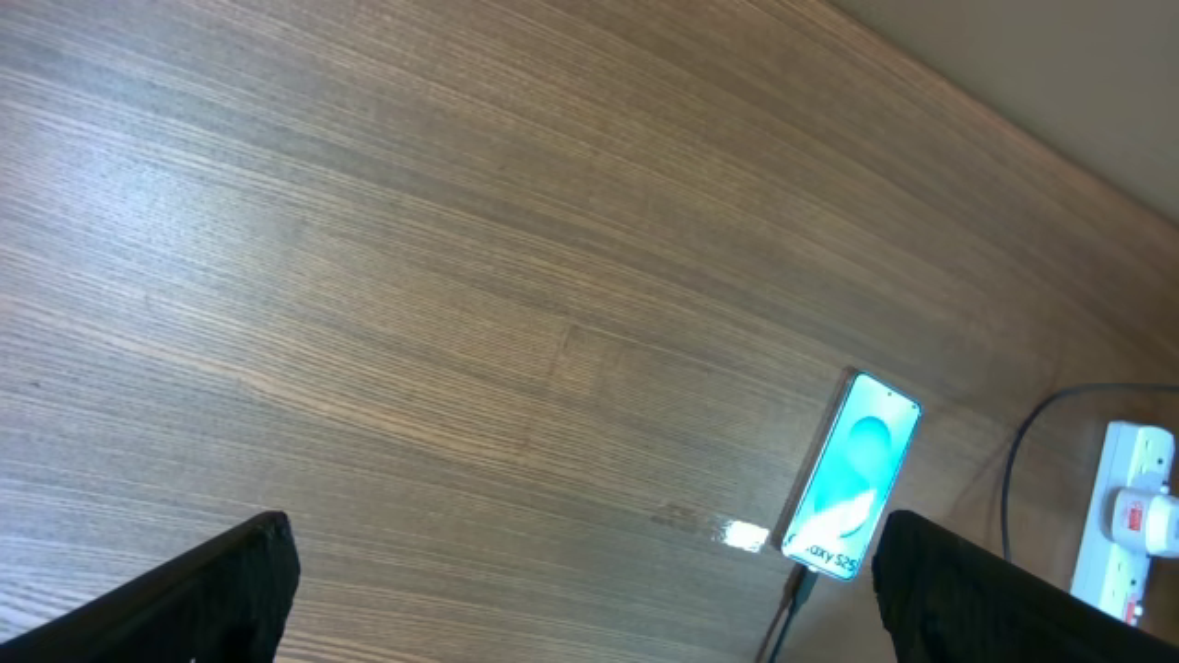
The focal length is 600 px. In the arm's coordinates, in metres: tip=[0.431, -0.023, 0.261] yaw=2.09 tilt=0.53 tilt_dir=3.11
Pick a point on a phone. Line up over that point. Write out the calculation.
Phone: at (877, 415)
Where the gripper would land: (452, 384)
Error right in the image ≈ 0.310 m
Error up in the image ≈ -0.028 m
Image right, in the arm's axes = (cos(yaw), sin(yaw)) = (cos(2.09), sin(2.09)) = (-0.496, 0.868)
Image up, in the arm's axes = (-sin(yaw), cos(yaw)) = (-0.868, -0.496)
Move = error right * image right + error up * image up = 0.310 * (-0.496, 0.868) + (-0.028) * (-0.868, -0.496) = (-0.129, 0.283) m
New position = tip + move = (0.431, -0.023) + (-0.129, 0.283) = (0.302, 0.260) m
Length of the move = sqrt((-0.129)^2 + 0.283^2) = 0.311 m
Already lined up (within 0.02 m)? 0.311 >= 0.02, so no
